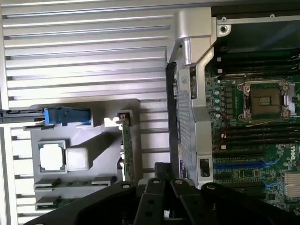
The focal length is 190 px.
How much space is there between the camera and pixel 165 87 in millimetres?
360

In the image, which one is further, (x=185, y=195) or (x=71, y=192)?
(x=71, y=192)

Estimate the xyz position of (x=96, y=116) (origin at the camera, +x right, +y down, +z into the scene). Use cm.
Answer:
(-10.1, 0.4, 35.2)

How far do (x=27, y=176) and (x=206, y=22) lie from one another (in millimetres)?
424

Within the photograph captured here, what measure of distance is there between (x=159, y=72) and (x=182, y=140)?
145 millimetres

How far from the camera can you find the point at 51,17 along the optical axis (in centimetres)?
36.2

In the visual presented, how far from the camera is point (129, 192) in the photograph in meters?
0.098

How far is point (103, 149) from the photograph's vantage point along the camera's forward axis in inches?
12.21

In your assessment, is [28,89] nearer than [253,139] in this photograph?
No

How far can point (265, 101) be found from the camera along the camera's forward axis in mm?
340

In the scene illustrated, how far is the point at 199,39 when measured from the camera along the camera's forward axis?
0.637 feet

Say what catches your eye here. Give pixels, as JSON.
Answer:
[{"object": "grey parts holder", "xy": [100, 154]}]

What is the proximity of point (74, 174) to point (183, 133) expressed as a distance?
238 mm

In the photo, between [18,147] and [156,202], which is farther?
[18,147]

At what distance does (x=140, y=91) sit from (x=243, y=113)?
19.8 cm

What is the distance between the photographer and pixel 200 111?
20.4 cm

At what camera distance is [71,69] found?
36.4cm

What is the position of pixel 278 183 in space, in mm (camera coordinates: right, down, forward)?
(245, 131, 346)
